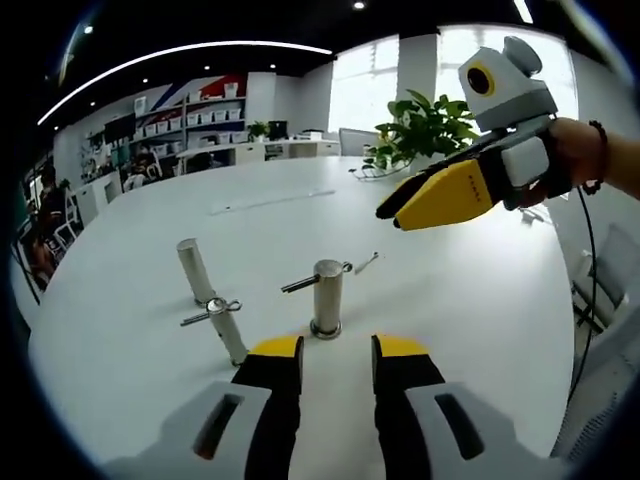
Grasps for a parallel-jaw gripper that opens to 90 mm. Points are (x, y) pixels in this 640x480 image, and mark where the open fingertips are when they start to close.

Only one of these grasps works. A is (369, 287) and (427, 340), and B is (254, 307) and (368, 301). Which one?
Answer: B

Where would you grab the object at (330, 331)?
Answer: [[304, 276], [349, 332]]

